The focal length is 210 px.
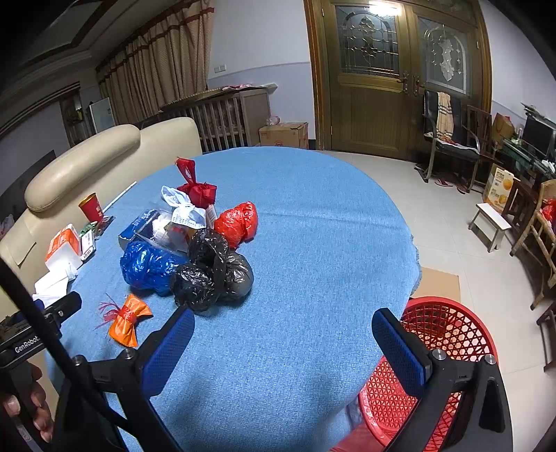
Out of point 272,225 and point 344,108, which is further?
point 344,108

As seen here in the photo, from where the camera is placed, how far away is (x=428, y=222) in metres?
1.25

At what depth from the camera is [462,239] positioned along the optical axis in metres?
1.08

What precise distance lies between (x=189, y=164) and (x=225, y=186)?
232 millimetres

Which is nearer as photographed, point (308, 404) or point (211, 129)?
point (308, 404)

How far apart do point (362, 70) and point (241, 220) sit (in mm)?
2450

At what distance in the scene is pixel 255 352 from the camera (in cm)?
19.2

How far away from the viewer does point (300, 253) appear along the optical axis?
0.29 metres

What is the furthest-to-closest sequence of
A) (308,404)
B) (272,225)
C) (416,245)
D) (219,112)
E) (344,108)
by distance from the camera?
1. (344,108)
2. (219,112)
3. (416,245)
4. (272,225)
5. (308,404)

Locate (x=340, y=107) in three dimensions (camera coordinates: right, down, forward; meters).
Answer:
(0.684, -1.569, 2.015)

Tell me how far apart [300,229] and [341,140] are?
242.4cm

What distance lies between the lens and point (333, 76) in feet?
5.81

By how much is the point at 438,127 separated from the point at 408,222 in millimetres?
1347

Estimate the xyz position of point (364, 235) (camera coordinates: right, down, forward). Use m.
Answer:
(0.126, -0.014, 0.306)

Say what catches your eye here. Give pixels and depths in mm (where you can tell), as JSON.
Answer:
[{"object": "red mesh basket", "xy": [439, 344]}, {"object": "stool", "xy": [490, 223]}, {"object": "red bag", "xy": [238, 223], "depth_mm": 298}, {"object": "black bags", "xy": [212, 268], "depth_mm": 216}]

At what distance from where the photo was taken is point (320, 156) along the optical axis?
582 mm

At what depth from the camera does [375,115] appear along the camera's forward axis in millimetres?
1926

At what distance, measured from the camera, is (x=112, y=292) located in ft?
0.85
